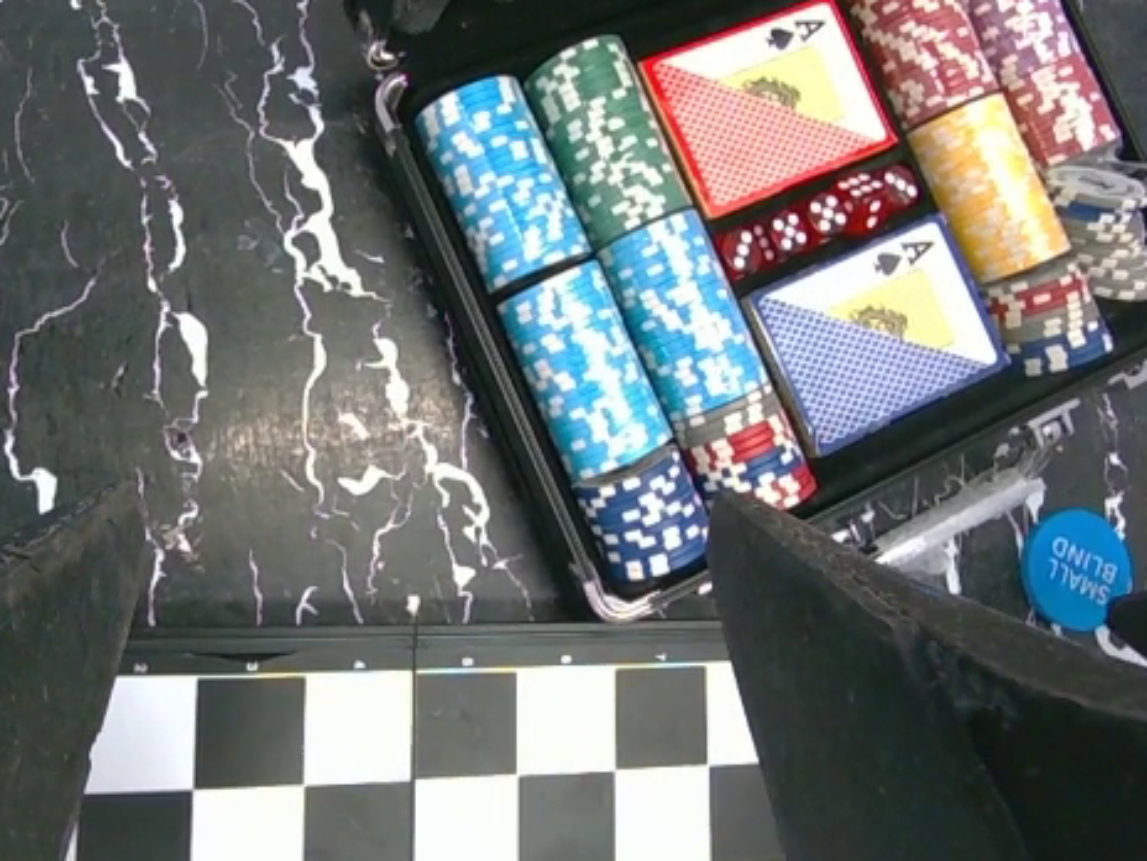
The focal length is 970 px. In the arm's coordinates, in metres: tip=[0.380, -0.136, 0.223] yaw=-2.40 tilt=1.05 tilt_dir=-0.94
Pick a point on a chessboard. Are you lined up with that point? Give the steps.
Chessboard: pixel (530, 807)
Spot straight below the gripper: (310, 538)
Error right in the picture: about 0.075 m
Error up in the picture: about -0.091 m
Picture right, in the arm's axes = (cos(yaw), sin(yaw)) = (cos(-2.40), sin(-2.40)) = (-0.737, -0.675)
Picture up, in the arm's axes = (-sin(yaw), cos(yaw)) = (0.675, -0.737)
Move = error right * picture right + error up * picture up = 0.075 * (-0.737, -0.675) + (-0.091) * (0.675, -0.737) = (-0.117, 0.016) m
Goal = tip + move = (0.380, -0.136) + (-0.117, 0.016) = (0.263, -0.120) m
Distance to move = sqrt((-0.117)^2 + 0.016^2) = 0.118 m
Lined up (within 0.02 m)? 0.118 >= 0.02, so no
